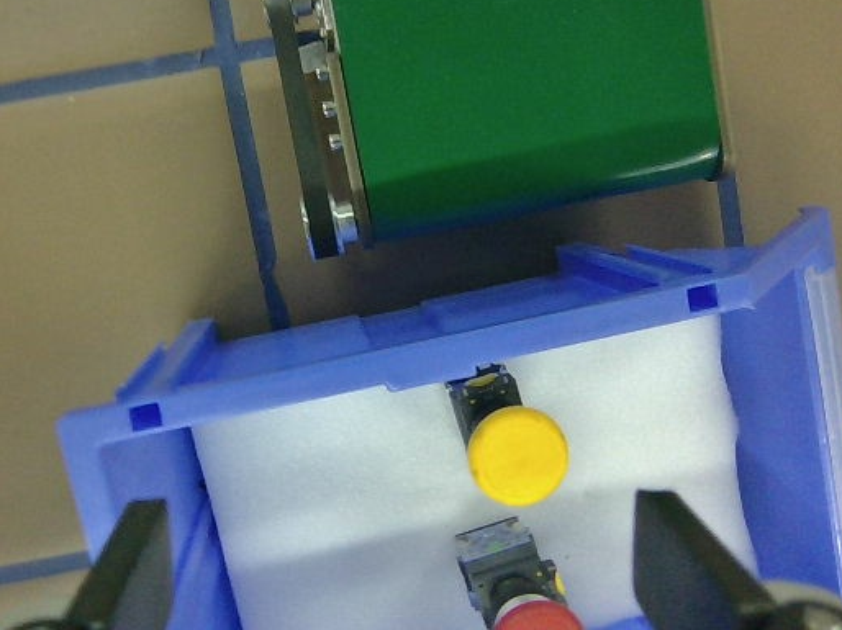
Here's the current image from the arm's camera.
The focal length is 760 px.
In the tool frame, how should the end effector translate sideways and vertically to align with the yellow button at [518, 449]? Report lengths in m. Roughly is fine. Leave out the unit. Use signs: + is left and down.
(-0.06, 0.05)
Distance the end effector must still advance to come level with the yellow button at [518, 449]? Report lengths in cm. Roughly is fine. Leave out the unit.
16
